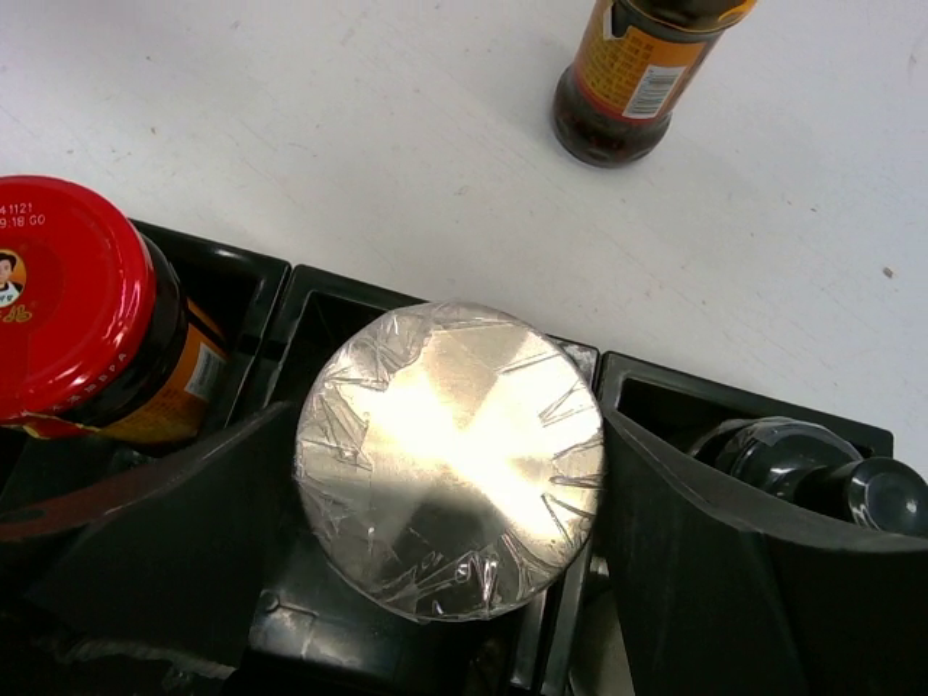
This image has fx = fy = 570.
What depth would a depth sensor at the camera report for the round silver-lidded jar located at column 447, row 457, in centimetres? -> 12.1 cm
Hey, is the hand aimed at the black-capped shakers located at column 776, row 450 to within about 5 cm? Reply YES or NO. -> NO
Along the approach vector, what's the offset from the TCP to the black-capped shakers located at column 776, row 450, in centimetres? -> 0.6 cm
Side offset from my fingertips to the round silver-lidded jar located at column 447, row 457, in centimetres? -> 0.3 cm right
